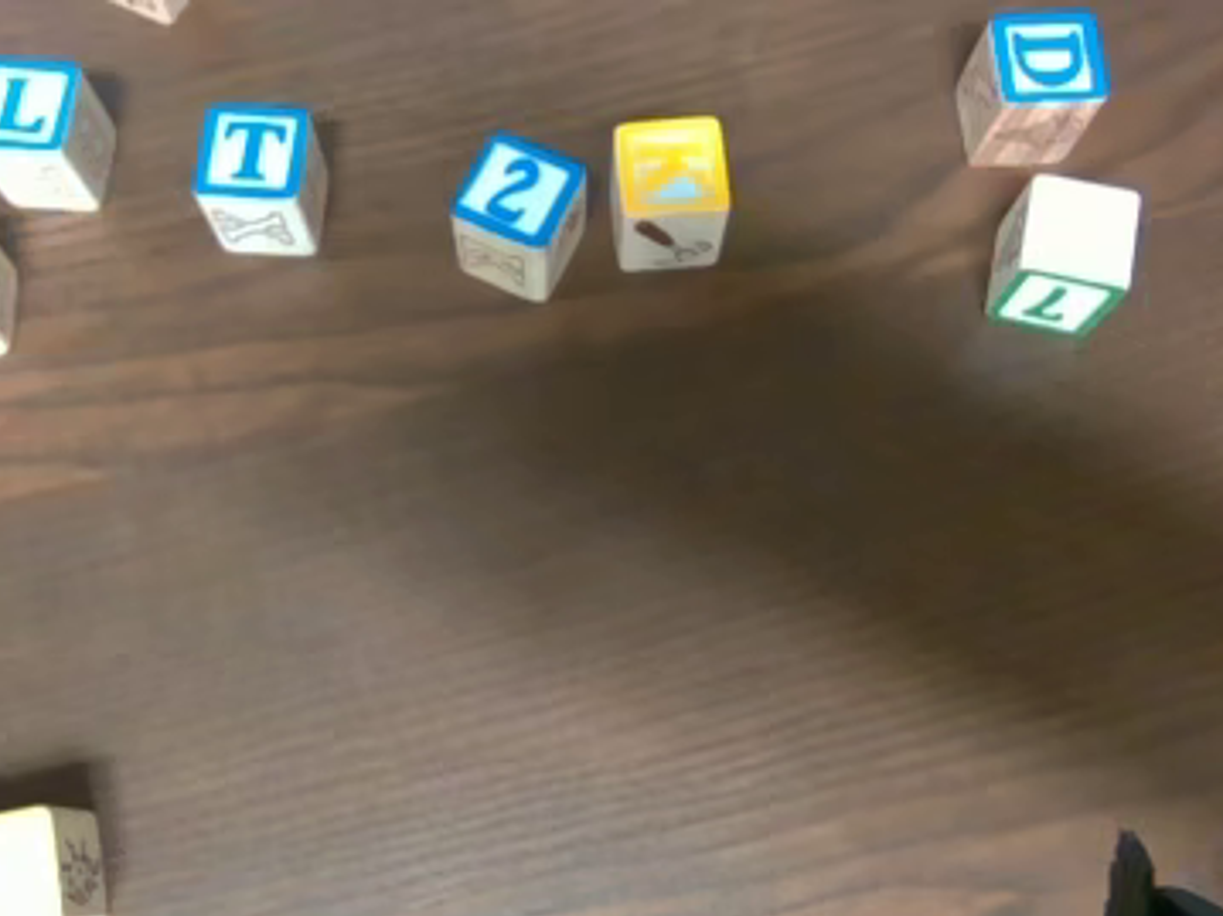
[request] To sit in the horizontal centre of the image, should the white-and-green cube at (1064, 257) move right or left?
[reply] Left
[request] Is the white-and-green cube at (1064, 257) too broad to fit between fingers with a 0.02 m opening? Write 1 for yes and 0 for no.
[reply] 1
